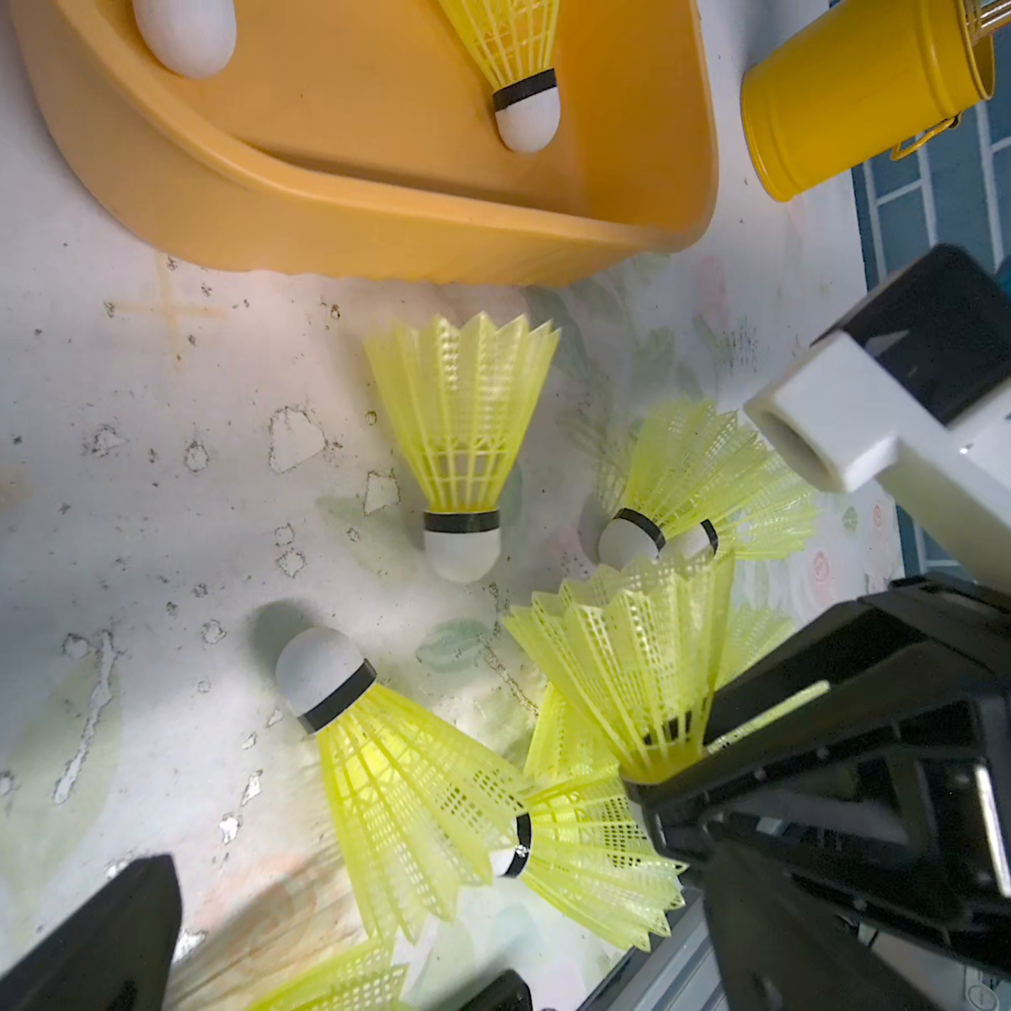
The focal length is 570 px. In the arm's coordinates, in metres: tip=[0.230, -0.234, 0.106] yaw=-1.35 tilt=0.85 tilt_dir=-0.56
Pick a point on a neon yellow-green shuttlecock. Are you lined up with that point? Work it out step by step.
Neon yellow-green shuttlecock: at (624, 640)
Going straight down, the gripper lands at: (243, 745)
Offset right in the picture ≈ 0.079 m
Offset up in the picture ≈ 0.029 m
Picture right, in the arm's axes = (cos(yaw), sin(yaw)) = (cos(-1.35), sin(-1.35)) = (0.219, -0.976)
Picture up, in the arm's axes = (-sin(yaw), cos(yaw)) = (0.976, 0.219)
Move = offset right × picture right + offset up × picture up = 0.079 × (0.219, -0.976) + 0.029 × (0.976, 0.219) = (0.046, -0.071) m
Target = tip + move = (0.230, -0.234) + (0.046, -0.071) = (0.276, -0.305) m
Distance to move = √(0.046² + (-0.071)²) = 0.085 m
Lined up (within 0.02 m)? 0.085 ≥ 0.02, so no
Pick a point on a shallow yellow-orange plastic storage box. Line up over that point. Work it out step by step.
Shallow yellow-orange plastic storage box: at (209, 159)
Going straight down, the gripper lands at: (243, 745)
Offset right in the picture ≈ -0.033 m
Offset up in the picture ≈ 0.121 m
Picture right, in the arm's axes = (cos(yaw), sin(yaw)) = (cos(-1.35), sin(-1.35)) = (0.219, -0.976)
Picture up, in the arm's axes = (-sin(yaw), cos(yaw)) = (0.976, 0.219)
Move = offset right × picture right + offset up × picture up = -0.033 × (0.219, -0.976) + 0.121 × (0.976, 0.219) = (0.111, 0.059) m
Target = tip + move = (0.230, -0.234) + (0.111, 0.059) = (0.341, -0.175) m
Distance to move = √(0.111² + 0.059²) = 0.126 m
Already lined up (within 0.02 m)? 0.126 ≥ 0.02, so no
